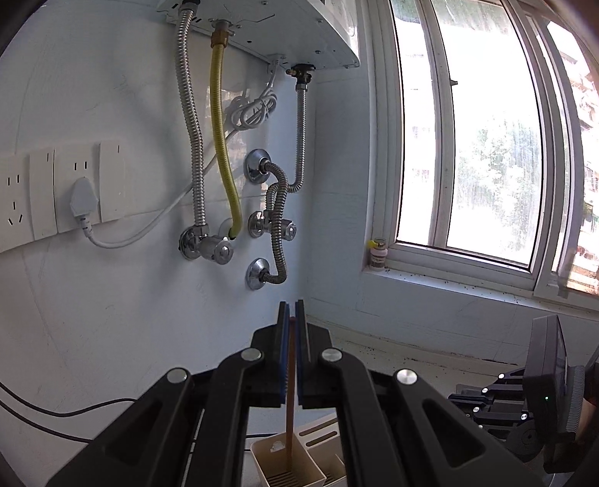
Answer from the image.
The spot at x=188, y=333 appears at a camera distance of 328 mm.
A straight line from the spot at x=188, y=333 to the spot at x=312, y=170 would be 468 mm long.
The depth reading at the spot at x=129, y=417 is 40 mm.
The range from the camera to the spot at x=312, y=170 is 583 mm.
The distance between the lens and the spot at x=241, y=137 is 356 mm.
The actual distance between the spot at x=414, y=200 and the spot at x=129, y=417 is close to 661 mm.
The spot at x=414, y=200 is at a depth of 571 mm.
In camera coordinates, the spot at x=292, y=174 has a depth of 510 mm.
